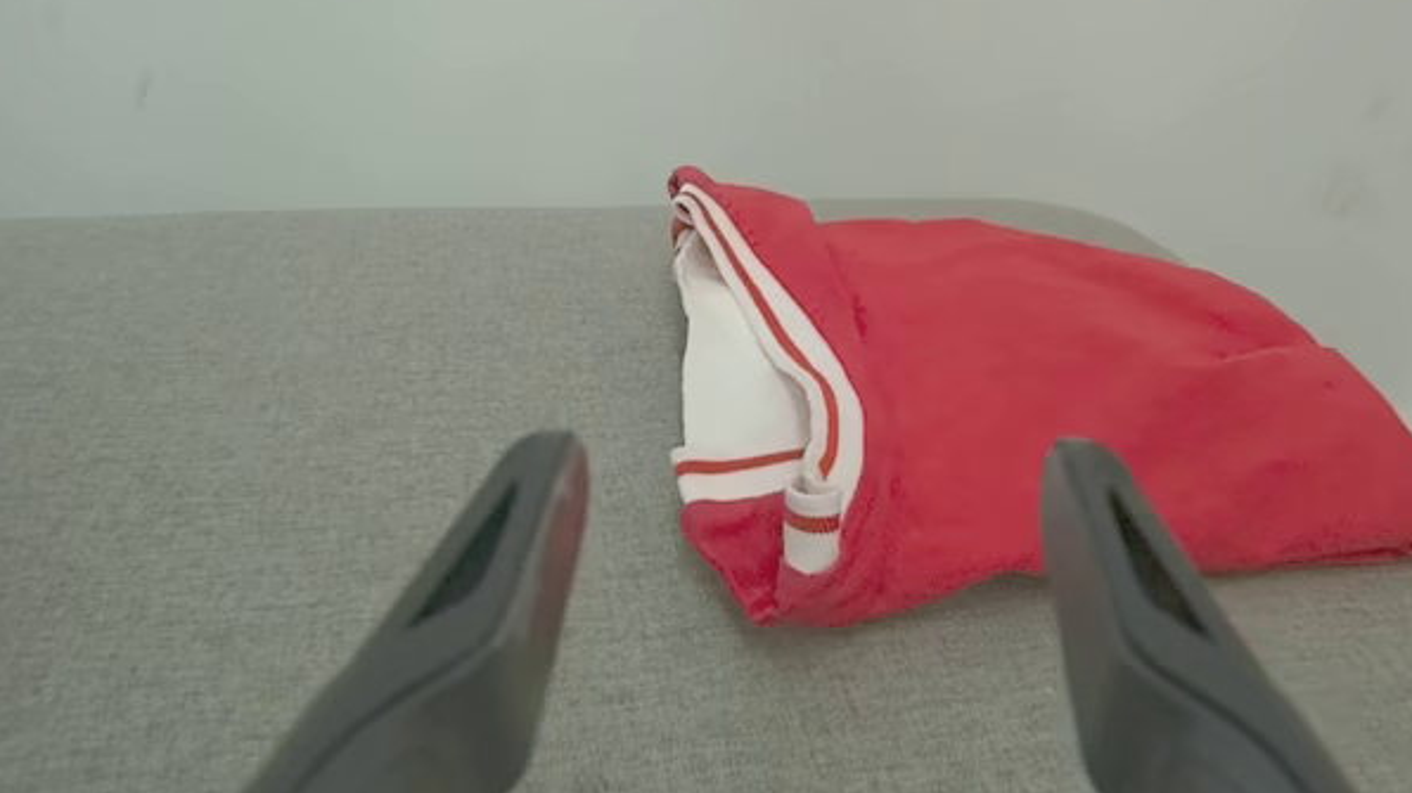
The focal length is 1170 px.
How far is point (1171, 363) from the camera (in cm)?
32.6
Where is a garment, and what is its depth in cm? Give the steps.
Location: (908, 349)
Edge pixels: (682, 397), (1374, 391)
Size in pixels = √((1374 − 682)² + (397 − 391)²) = 692 px
Physical size ≈ 19.5 cm
Distance from the camera = focal length × physical size ÷ size in pixels = 1170 × 19.5 ÷ 692 = 33.0 cm
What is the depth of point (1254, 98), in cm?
73.1
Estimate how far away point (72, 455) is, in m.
0.283
